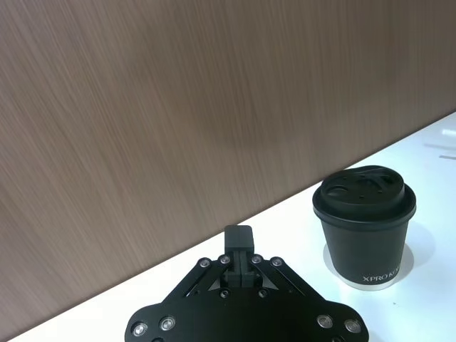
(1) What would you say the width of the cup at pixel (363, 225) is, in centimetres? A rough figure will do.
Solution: 8 cm.
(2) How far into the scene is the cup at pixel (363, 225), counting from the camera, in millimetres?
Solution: 231 mm.
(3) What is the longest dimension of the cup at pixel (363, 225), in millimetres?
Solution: 112 mm.
